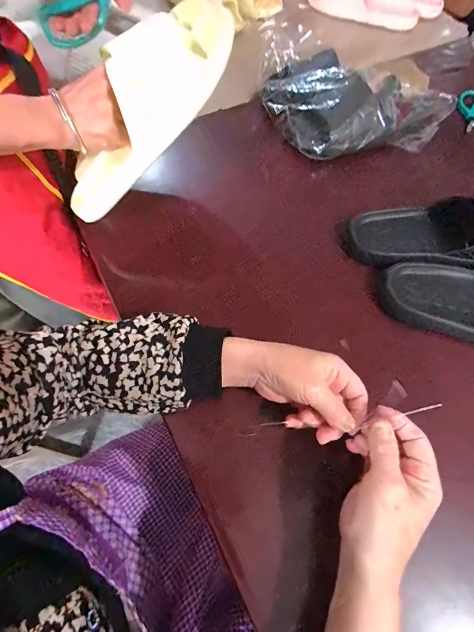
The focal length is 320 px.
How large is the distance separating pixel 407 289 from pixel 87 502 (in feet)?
1.76

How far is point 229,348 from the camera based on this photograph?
0.32 m

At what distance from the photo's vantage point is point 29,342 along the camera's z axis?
301 millimetres

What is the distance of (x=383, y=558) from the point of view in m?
0.24

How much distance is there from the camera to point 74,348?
320 mm

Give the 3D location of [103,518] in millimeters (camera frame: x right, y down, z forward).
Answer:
(-188, 285, 456)

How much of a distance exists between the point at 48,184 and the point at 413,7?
2.943 ft

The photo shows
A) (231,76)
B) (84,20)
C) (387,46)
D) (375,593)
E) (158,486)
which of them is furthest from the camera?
(387,46)

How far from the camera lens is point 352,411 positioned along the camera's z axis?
31.7 cm

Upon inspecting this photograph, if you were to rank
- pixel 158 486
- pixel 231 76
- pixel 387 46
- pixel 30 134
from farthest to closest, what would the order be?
1. pixel 387 46
2. pixel 231 76
3. pixel 158 486
4. pixel 30 134

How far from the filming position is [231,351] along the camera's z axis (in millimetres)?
324

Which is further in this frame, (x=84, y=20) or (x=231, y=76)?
(x=231, y=76)

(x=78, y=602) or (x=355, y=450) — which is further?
(x=355, y=450)

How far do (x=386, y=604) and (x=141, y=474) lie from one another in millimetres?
401

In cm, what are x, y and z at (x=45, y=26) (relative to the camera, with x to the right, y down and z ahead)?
(-20.4, -30.9, 34.6)

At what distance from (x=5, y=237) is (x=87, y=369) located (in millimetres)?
259

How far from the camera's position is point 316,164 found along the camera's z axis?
53.5 cm

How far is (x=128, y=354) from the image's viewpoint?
0.32 m

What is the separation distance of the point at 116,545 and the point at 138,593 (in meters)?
0.06

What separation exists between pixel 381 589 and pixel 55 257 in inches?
21.16

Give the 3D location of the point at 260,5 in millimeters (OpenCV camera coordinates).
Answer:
(56, -722, 754)

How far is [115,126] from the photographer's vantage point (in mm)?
339
